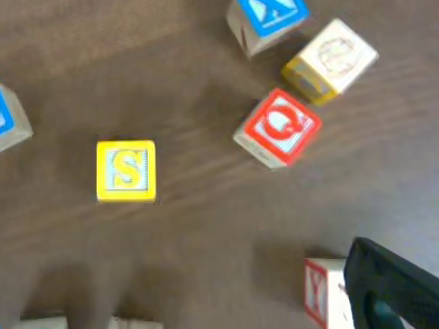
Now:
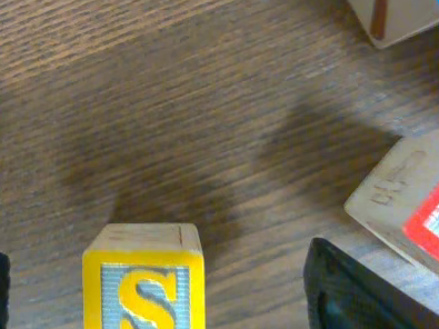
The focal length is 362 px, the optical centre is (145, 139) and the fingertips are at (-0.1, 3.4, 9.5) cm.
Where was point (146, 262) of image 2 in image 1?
[127, 147]
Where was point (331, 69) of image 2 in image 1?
[226, 67]
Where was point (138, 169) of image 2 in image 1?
[122, 119]
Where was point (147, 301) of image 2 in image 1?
[128, 166]
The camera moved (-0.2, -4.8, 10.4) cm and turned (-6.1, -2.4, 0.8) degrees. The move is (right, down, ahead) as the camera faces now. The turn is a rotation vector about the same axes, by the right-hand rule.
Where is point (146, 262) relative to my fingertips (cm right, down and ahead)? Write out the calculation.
Same point in image 1: (127, 147)
Lens distortion: small
With the camera's turn undone = (127, 147) rotated by (6.1, 2.4, -0.8) degrees = (142, 109)
Disparity in y = 109 - 262 = -153 px
Pixels from centre = 109 - 139 = -30 px
Depth = (focal length * move down - pixels from centre * move ahead) / disparity = (362 * (-4.8) - (-30) * 10.4) / (-153) = (-1737.6 - (-312)) / (-153) = -1425.6 / (-153) = 9.3 cm
Right of the camera = (x - centre x) * depth / focal length = (146 - 145) * 9.3 / 362 = 0.0 cm
Down from the camera = (y - centre y) * depth / focal length = (262 - 139) * 9.3 / 362 = 3.2 cm
Offset = (right, down, depth) - fingertips = (0.0, 3.2, 9.3) - (-0.1, 3.4, 9.5) = (0.1, -0.2, -0.2) cm
Would the fingertips close on that exact spot? yes
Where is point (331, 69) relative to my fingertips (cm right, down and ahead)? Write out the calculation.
Same point in image 1: (226, 67)
Lens distortion: small
With the camera's turn undone = (226, 67) rotated by (6.1, 2.4, -0.8) degrees = (243, 24)
Disparity in x = 243 - 331 = -88 px
Pixels from centre = 243 - 145 = 98 px
Depth = (focal length * move right - pixels from centre * move ahead) / disparity = (362 * (-0.2) - 98 * 10.4) / (-88) = (-72.4 - 1019.2) / (-88) = -1091.6 / (-88) = 12.4 cm
Right of the camera = (x - centre x) * depth / focal length = (331 - 145) * 12.4 / 362 = 6.4 cm
Down from the camera = (y - centre y) * depth / focal length = (69 - 139) * 12.4 / 362 = -2.4 cm
Offset = (right, down, depth) - fingertips = (6.4, -2.4, 12.4) - (-0.1, 3.4, 9.5) = (6.5, -5.8, 2.9) cm
Would the fingertips close on that exact spot? no
